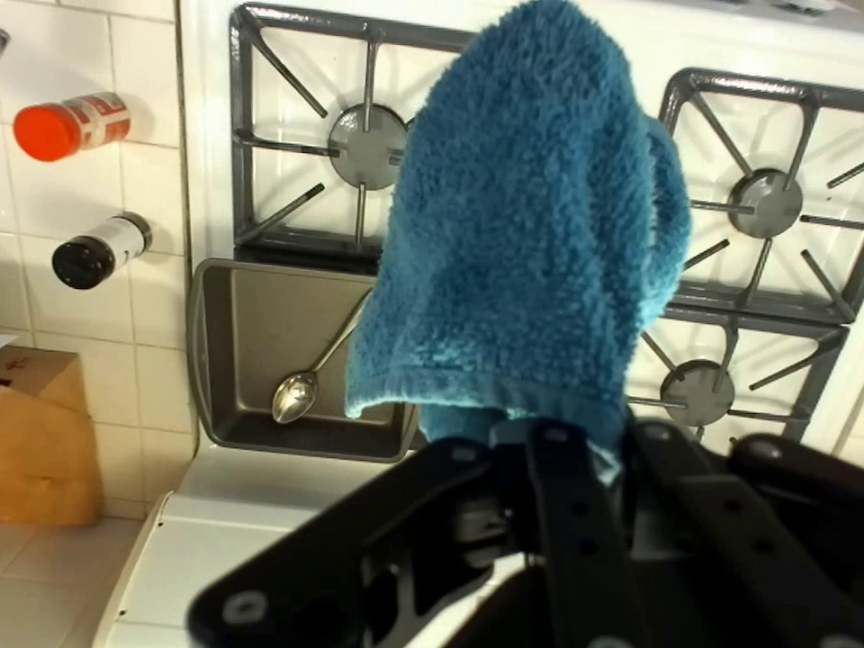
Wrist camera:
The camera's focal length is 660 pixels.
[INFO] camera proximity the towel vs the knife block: The towel
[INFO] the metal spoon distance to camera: 72.4 cm
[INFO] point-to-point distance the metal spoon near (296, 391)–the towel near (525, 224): 62.3 cm
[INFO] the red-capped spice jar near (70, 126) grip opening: 4.6 cm
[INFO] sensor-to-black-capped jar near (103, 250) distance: 59.2 cm
